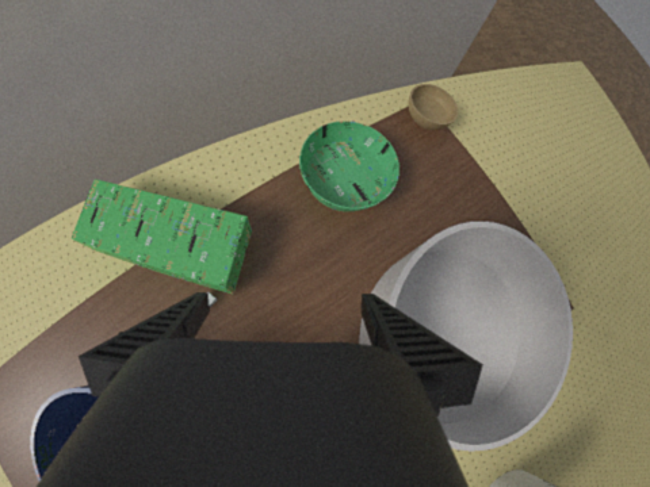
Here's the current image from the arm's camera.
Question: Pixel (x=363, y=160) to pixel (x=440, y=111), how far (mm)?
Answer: 124

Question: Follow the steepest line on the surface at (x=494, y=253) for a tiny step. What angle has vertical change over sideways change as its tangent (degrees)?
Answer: 90

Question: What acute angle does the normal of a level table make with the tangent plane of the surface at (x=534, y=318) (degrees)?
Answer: 0

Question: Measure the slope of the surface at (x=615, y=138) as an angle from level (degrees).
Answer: 0

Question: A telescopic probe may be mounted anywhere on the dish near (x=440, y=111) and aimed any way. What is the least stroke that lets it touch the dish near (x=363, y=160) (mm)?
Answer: 59

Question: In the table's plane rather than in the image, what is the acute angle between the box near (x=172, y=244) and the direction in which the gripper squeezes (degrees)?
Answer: 14

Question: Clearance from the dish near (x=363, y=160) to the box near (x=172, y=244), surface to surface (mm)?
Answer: 61

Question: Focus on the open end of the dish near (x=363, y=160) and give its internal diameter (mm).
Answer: 91

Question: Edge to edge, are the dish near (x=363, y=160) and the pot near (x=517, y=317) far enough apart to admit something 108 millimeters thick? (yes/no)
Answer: No

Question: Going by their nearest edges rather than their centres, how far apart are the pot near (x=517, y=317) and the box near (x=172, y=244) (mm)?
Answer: 116

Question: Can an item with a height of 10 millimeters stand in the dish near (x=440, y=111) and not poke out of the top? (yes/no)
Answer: Yes

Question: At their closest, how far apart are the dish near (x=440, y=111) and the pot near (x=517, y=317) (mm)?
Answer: 131

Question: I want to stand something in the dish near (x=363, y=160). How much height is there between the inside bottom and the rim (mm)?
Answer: 26

